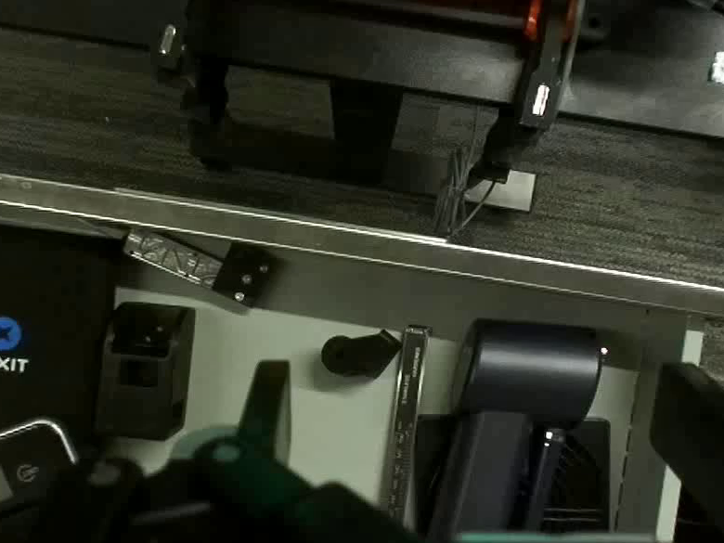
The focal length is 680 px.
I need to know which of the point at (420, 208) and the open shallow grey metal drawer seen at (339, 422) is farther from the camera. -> The point at (420, 208).
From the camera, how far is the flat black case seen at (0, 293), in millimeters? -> 427 millimeters.
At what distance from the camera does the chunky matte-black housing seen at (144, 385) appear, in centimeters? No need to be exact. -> 41 centimeters.
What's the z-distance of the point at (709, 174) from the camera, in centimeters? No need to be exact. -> 134 centimeters.
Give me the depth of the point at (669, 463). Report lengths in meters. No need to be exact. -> 0.15 meters.
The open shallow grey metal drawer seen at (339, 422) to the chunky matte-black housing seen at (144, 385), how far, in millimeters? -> 129 millimeters.
